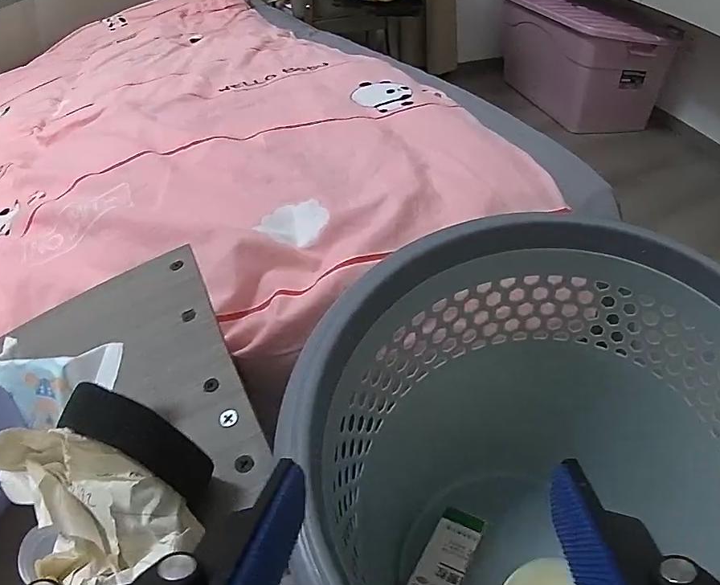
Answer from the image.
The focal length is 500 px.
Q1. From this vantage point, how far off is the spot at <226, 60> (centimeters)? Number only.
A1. 89.7

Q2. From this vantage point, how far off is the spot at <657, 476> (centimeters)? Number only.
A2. 27.9

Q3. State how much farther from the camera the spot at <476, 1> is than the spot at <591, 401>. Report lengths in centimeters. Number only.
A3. 158.5

